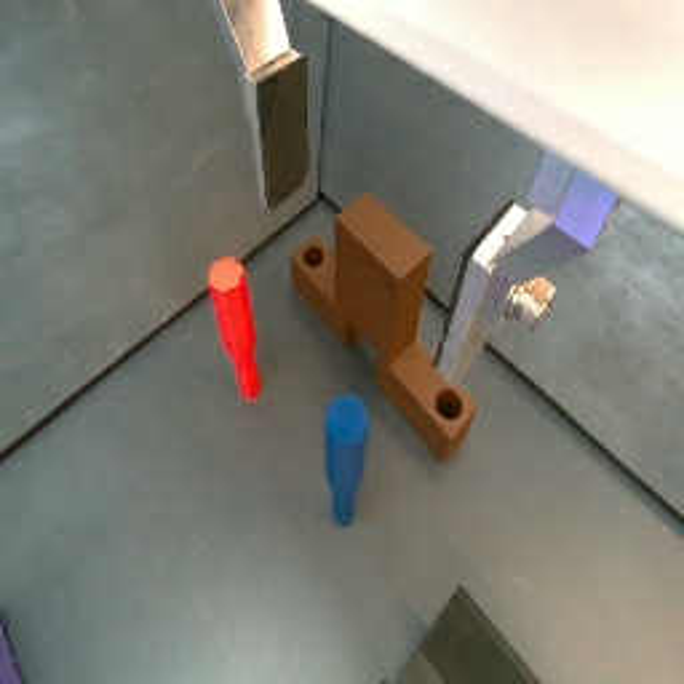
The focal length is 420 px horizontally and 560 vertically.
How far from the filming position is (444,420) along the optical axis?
0.952 feet

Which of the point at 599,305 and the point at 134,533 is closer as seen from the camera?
the point at 134,533

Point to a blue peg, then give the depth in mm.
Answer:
[346,455], 214 mm

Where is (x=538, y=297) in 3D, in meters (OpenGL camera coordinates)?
(0.055, 0.010, -0.112)

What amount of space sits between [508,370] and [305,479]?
180 mm

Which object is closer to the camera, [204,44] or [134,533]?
[134,533]

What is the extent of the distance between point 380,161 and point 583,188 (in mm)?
335

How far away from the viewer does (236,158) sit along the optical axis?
1.274 ft

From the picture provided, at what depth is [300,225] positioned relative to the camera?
0.427 m

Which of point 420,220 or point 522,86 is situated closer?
point 522,86

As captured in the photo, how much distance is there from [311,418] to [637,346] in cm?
24.0

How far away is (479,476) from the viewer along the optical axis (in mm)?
304

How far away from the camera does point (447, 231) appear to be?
0.367 meters

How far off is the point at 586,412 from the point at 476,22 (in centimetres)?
30.2

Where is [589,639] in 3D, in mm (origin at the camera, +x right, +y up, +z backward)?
(157, -136, -255)

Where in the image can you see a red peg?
[236, 327]

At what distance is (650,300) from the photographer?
29.2 centimetres

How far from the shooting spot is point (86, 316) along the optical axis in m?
0.328

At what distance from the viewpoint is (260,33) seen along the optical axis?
0.143 metres
